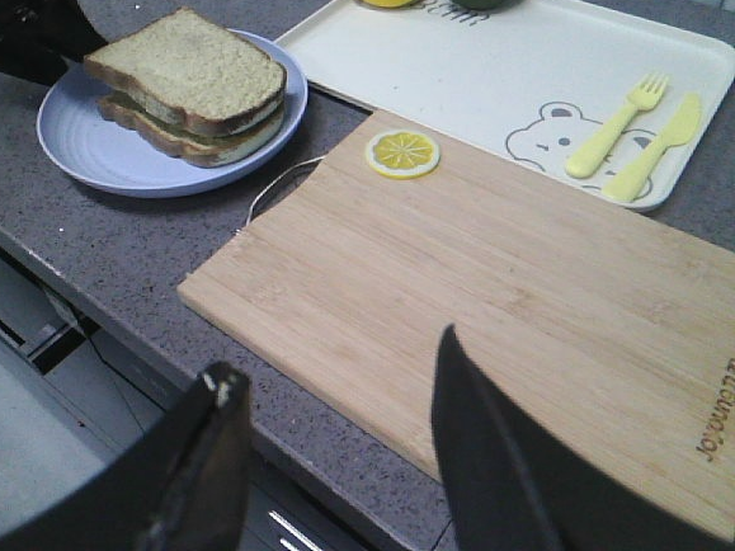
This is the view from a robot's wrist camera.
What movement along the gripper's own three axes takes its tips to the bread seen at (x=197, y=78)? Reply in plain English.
Looks like 10.8 centimeters left, 1.0 centimeters up and 41.5 centimeters forward.
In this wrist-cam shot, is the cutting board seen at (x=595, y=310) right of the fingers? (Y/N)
Y
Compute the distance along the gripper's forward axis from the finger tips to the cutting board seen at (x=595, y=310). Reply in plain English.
Approx. 24.7 centimeters.
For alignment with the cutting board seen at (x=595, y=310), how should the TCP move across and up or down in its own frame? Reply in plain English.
The alignment correction needed for the cutting board seen at (x=595, y=310) in the gripper's frame is 16.1 centimeters right and 10.9 centimeters down.
